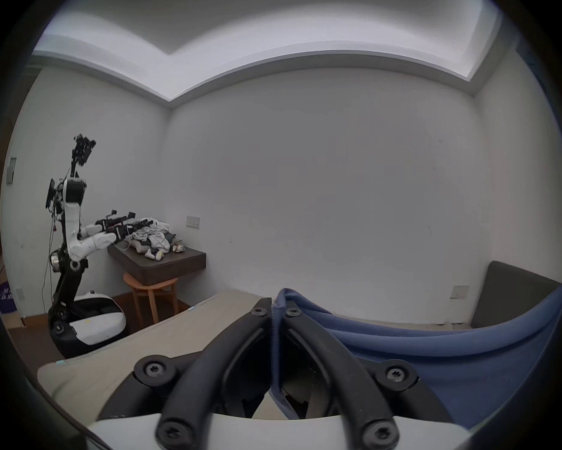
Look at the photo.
Distance of the point at 235,279 relative to the point at 209,95 in meters?

1.81 metres

Find the depth of the point at 127,229. Report lengths in meters.

0.79 metres

What depth does the camera see the point at 193,127 at in meters?

1.42 metres

Estimate the true distance between the point at 127,229 and the point at 362,260. Report lengths in meters.

1.48 metres

Along the viewing direction, how far away is the point at 362,260 in meters?

0.97 metres

The point at 235,279 is how far from the camera in meters?

1.28 metres

